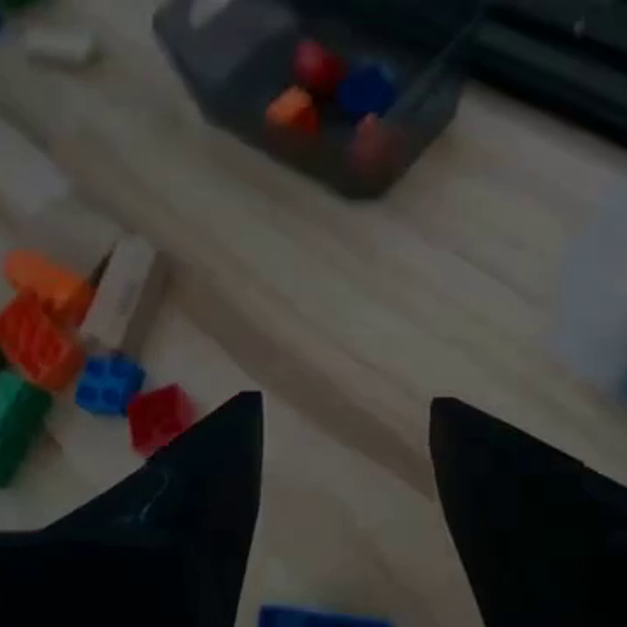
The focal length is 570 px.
> Sliding the orange brick near (291, 114) straight sideways in the image until it meets the plain tan wooden block near (133, 281), which direction would it travel: right or left?
a. left
b. right
a. left
> Trading the positions of the plain tan wooden block near (133, 281) and the orange brick near (291, 114), which of them, the orange brick near (291, 114) or the plain tan wooden block near (133, 281), moves to the left?
a. the plain tan wooden block
b. the orange brick
b. the orange brick
